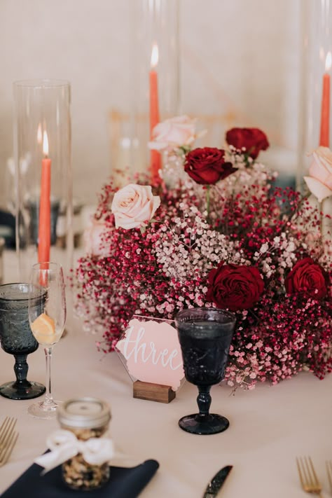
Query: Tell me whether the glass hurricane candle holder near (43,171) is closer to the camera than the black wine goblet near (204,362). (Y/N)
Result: N
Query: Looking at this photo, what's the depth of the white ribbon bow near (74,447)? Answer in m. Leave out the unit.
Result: 1.18
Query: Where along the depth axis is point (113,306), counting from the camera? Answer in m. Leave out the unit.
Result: 1.62
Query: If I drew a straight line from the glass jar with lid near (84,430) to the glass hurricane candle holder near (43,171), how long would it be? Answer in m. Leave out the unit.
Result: 0.58
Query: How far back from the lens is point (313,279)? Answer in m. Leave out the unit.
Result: 1.47
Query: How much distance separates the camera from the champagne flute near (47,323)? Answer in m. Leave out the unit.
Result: 1.39
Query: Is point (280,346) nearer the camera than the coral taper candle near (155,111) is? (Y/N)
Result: Y
